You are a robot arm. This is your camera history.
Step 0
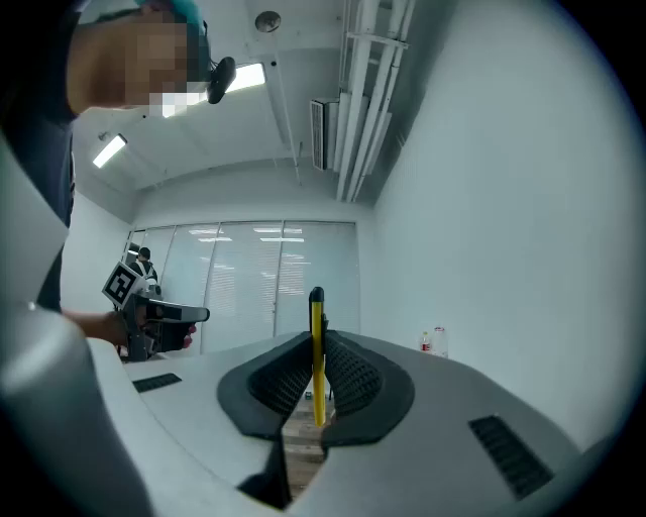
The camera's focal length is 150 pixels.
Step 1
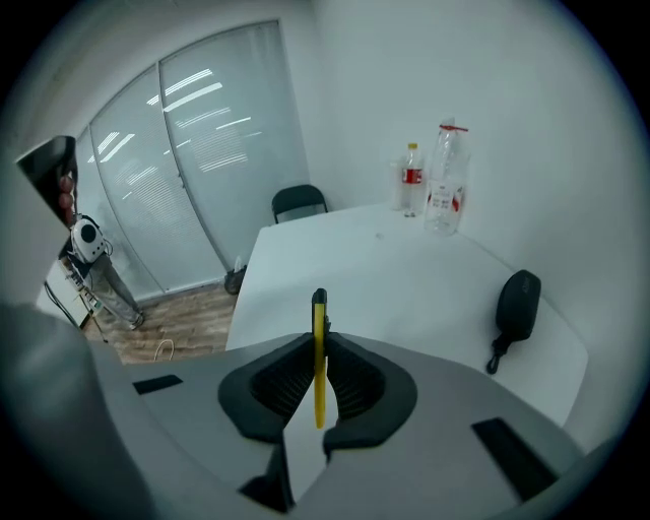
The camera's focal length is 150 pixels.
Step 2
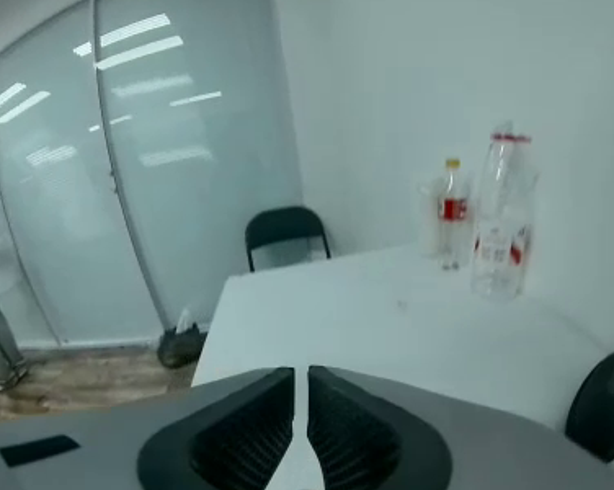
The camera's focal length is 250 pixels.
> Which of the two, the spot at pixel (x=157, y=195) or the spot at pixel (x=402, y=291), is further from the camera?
The spot at pixel (x=157, y=195).
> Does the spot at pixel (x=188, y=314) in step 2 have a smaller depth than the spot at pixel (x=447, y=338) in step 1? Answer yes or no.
No.
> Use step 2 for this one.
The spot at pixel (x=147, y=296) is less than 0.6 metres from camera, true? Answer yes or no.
No.
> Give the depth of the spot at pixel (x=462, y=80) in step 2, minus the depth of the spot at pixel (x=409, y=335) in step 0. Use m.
-0.70 metres.
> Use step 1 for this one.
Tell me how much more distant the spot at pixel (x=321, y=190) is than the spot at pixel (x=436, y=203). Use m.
Roughly 0.96 metres.
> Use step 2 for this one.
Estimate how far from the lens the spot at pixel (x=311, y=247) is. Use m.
Roughly 1.53 metres.
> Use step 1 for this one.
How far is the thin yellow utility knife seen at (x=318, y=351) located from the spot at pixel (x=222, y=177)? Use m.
Roughly 1.51 metres.
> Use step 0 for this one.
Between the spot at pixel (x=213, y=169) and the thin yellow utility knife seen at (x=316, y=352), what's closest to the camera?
The thin yellow utility knife seen at (x=316, y=352).
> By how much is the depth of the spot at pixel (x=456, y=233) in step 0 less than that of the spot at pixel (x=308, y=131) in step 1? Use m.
0.31 metres.
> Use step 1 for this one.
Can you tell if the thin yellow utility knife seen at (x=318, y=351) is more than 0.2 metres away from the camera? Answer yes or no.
No.
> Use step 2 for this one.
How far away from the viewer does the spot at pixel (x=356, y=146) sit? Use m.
Roughly 1.06 metres.
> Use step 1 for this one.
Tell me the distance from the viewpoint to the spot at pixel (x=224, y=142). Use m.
Roughly 0.95 metres.
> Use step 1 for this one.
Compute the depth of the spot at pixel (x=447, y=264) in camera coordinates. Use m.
Roughly 0.28 metres.
